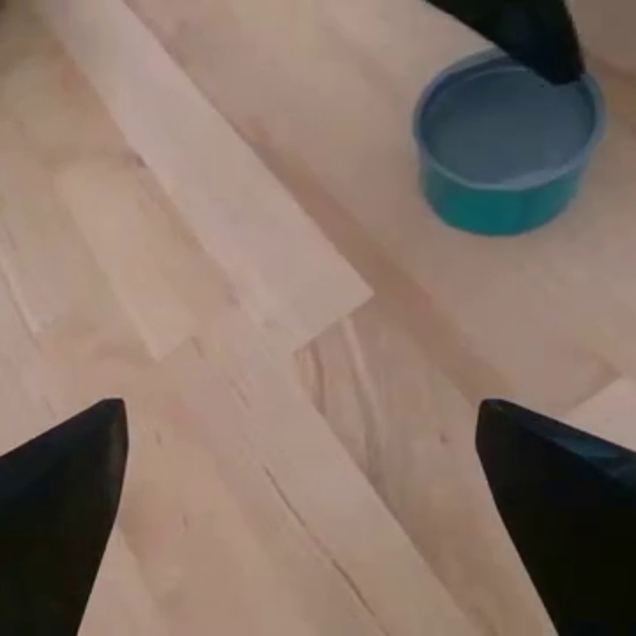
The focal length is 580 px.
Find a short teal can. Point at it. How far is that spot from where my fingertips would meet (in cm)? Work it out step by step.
Where the fingertips would meet: pixel (313, 420), depth ≈ 10.9 cm
Short teal can: pixel (506, 126), depth ≈ 21.2 cm
Ahead = object depth - fingertip depth = 21.2 - 10.9 = 10.3 cm
Right of the fingertips ≈ 8.2 cm
Down from the fingertips ≈ -9.1 cm
Total distance = sqrt(ahead^2 + right^2 + down^2) = sqrt(10.3^2 + 8.2^2 + (-9.1)^2) = 16.0 cm
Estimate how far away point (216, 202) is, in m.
0.273
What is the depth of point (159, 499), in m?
0.228
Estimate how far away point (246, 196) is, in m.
0.269
